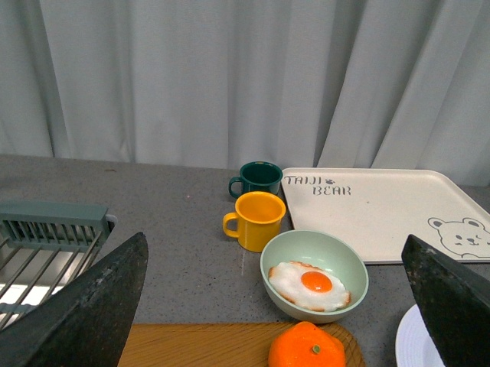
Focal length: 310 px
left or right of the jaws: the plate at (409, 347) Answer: Right
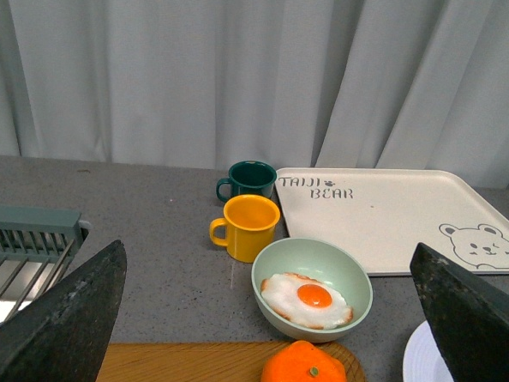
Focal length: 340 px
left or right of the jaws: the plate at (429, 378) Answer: Right
